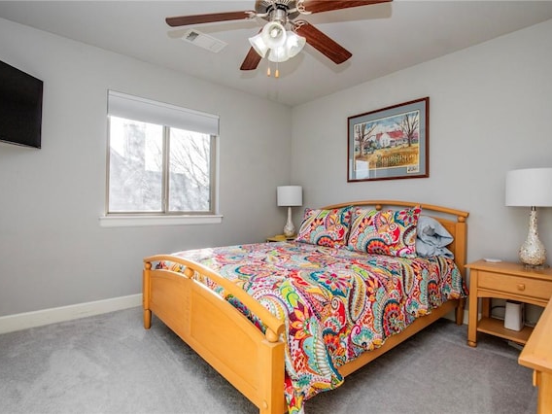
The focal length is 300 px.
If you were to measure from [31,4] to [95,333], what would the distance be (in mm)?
2559

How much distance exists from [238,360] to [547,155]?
270cm

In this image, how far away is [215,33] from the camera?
2531 millimetres

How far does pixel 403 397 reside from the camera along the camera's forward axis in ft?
5.58

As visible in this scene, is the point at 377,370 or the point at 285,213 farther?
the point at 285,213

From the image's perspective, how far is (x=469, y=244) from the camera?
2.76m

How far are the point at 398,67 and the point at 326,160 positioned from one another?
132cm

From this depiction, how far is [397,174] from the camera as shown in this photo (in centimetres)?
324

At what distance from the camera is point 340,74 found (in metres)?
3.32

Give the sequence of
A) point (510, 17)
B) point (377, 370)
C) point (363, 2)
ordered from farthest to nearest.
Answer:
point (510, 17) > point (377, 370) > point (363, 2)

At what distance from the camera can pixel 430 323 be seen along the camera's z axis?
2.41m

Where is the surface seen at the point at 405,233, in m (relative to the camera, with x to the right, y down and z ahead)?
(1.10, 0.23, 2.60)

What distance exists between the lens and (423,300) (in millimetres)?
2208

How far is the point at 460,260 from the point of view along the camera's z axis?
2.76 m

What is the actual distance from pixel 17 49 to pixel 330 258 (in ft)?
9.98

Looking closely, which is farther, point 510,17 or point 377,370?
point 510,17

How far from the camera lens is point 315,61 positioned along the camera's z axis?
9.88ft

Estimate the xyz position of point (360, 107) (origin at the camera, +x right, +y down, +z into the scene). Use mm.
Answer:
(989, -1176, 3589)

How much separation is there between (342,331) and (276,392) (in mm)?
493

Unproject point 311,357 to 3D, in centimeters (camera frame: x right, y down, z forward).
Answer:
(16, 67, 136)

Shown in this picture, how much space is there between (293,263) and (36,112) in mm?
2379

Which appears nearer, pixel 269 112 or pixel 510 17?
pixel 510 17

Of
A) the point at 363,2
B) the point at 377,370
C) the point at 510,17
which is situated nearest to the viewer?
the point at 363,2
